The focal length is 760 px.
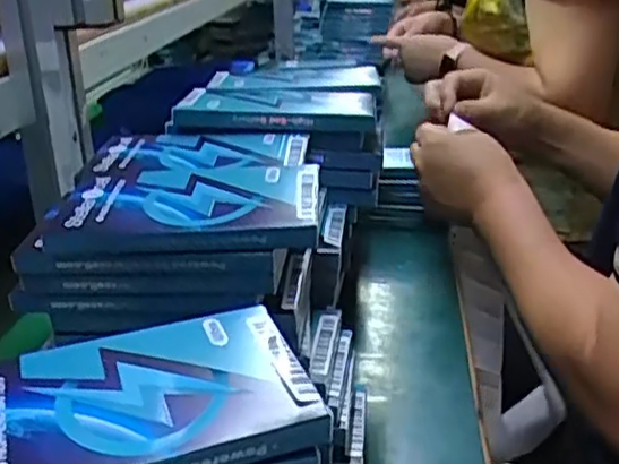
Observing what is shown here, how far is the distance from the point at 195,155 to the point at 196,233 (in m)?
0.114

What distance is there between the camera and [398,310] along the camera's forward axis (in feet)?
2.135

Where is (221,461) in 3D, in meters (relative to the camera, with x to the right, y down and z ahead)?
(-0.029, 0.076, 0.250)

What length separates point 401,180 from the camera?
78.7cm

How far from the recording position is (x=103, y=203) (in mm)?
389

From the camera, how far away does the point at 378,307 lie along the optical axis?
0.659 meters

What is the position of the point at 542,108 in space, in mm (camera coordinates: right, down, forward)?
(229, -122, 753)

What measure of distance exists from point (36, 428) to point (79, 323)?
153 mm

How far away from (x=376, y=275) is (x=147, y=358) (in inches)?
17.78

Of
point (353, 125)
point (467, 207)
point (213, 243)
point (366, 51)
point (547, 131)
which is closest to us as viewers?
point (213, 243)

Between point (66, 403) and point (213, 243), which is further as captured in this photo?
point (213, 243)

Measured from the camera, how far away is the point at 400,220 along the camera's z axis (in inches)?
31.43

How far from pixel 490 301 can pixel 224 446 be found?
59.5 cm

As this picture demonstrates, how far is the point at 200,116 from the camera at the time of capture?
1.614ft

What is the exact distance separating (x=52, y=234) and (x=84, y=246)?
0.016 m

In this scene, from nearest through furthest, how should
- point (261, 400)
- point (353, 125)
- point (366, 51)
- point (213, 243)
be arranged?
point (261, 400)
point (213, 243)
point (353, 125)
point (366, 51)

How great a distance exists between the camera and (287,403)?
0.265m

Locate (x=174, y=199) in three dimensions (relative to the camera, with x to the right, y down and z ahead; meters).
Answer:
(-0.069, -0.017, 0.386)

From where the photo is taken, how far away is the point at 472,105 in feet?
2.429

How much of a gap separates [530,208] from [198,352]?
15.39 inches

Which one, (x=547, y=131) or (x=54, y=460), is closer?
(x=54, y=460)

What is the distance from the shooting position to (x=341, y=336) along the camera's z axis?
1.497 ft
